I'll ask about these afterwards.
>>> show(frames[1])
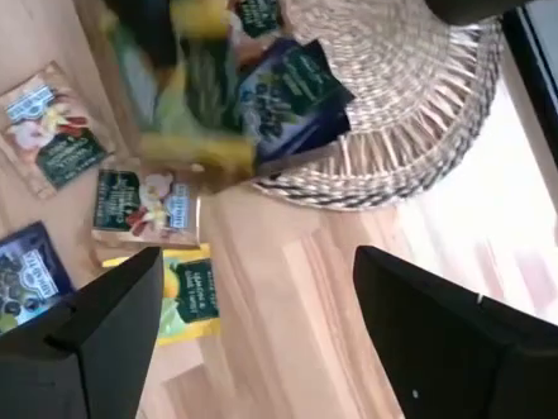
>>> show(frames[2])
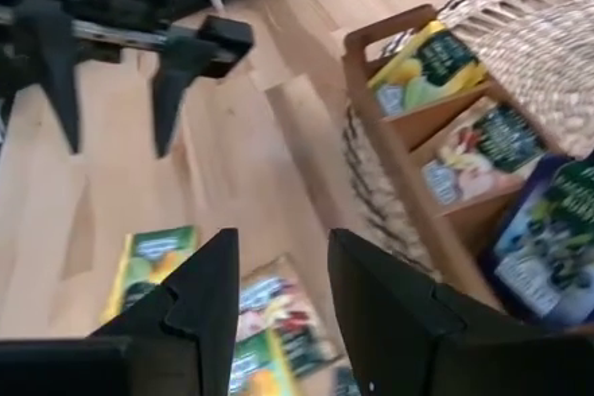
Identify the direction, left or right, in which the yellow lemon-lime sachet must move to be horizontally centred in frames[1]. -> Right
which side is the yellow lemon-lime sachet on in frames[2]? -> Right
